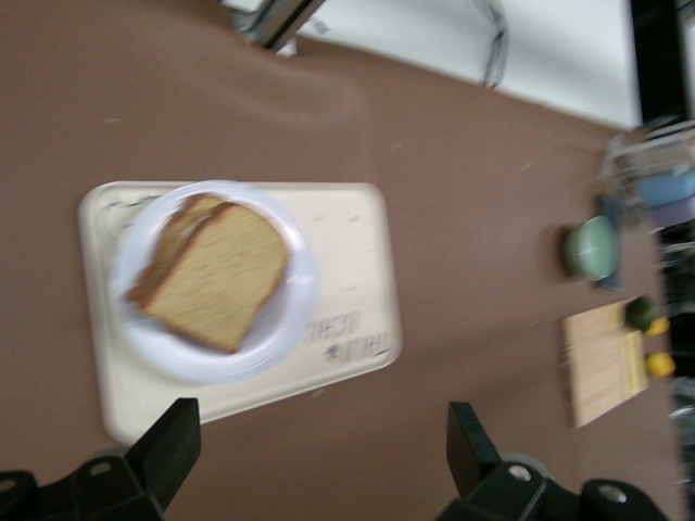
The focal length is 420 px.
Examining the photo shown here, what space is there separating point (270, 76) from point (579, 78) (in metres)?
0.879

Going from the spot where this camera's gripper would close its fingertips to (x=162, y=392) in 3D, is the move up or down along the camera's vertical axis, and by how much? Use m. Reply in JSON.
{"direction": "down", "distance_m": 0.074}

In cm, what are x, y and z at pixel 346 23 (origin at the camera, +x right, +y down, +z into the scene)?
(-0.6, -36.8, 63.5)

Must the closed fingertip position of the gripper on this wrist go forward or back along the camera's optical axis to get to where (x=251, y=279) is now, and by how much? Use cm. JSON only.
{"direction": "forward", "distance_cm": 27.9}

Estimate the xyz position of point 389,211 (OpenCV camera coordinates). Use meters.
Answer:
(0.059, -0.083, 0.650)

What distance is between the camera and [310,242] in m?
0.563

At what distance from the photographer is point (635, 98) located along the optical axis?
1.246 meters

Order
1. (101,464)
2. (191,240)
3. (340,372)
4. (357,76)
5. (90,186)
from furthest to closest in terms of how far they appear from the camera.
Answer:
(357,76) > (340,372) > (90,186) > (191,240) > (101,464)

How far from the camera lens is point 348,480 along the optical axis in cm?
56.7

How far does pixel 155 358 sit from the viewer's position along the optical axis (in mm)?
417

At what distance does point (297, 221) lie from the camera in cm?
55.4

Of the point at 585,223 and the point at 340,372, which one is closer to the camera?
the point at 340,372

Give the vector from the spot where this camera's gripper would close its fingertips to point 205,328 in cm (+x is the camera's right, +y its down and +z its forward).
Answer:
(-13.6, 0.1, 25.9)

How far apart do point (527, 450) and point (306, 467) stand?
19.12 inches

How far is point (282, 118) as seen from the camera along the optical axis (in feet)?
1.824

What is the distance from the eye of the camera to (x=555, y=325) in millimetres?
892

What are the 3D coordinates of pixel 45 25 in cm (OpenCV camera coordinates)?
(-30.2, -23.7, 41.3)

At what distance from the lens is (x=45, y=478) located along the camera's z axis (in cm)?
38.4

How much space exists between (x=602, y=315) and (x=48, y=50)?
3.637 feet

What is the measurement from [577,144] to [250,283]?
3.018ft

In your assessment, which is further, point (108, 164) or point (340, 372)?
point (340, 372)

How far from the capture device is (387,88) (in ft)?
2.189

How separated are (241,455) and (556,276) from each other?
2.427 ft

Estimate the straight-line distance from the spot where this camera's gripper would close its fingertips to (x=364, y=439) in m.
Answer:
0.463

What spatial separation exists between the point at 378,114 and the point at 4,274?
0.510 meters

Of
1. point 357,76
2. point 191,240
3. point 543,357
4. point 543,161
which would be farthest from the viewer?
point 543,161
